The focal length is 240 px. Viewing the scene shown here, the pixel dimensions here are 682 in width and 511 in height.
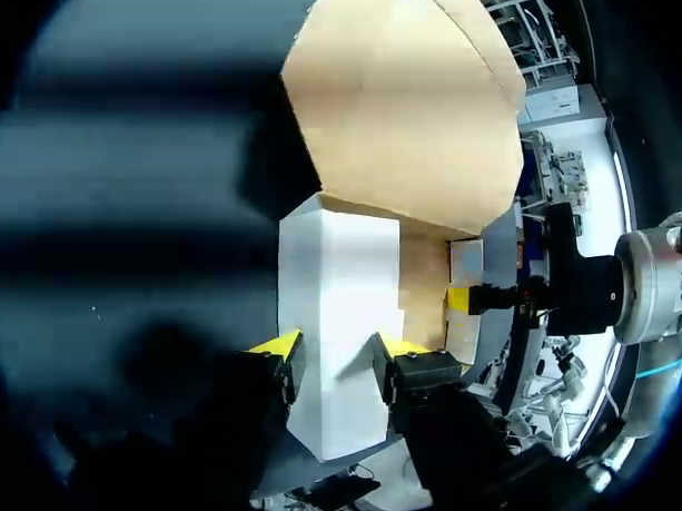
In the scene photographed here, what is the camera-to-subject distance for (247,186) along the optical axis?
116mm

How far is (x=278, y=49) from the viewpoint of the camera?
121mm

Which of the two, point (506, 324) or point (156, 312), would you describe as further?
point (506, 324)

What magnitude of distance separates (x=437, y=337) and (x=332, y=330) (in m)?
0.166

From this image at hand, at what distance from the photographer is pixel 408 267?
18.9 cm

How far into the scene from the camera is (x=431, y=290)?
0.691ft

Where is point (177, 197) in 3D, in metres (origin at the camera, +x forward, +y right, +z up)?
(0.094, -0.081, 0.028)

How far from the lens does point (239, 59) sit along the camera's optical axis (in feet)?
0.344

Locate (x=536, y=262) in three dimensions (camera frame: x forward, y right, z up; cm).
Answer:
(307.2, 343.9, -15.7)

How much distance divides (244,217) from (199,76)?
9.7 cm

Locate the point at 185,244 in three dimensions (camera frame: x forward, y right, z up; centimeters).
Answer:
(9.7, -7.6, 0.5)

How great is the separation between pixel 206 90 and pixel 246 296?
12.3cm

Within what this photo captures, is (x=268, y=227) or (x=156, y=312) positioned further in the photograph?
(x=268, y=227)

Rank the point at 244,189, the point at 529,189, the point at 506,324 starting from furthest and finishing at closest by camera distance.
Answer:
the point at 529,189 → the point at 506,324 → the point at 244,189

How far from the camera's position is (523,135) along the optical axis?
9.485 ft

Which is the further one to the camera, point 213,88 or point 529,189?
point 529,189

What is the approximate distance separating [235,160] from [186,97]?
5.4cm

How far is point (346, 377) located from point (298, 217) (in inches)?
3.25

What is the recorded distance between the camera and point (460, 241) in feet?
0.724

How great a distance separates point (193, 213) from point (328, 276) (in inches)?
2.94

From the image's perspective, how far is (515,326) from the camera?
91.0 cm

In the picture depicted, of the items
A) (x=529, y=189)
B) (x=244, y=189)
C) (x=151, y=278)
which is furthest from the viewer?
(x=529, y=189)

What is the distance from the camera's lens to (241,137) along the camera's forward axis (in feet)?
0.370
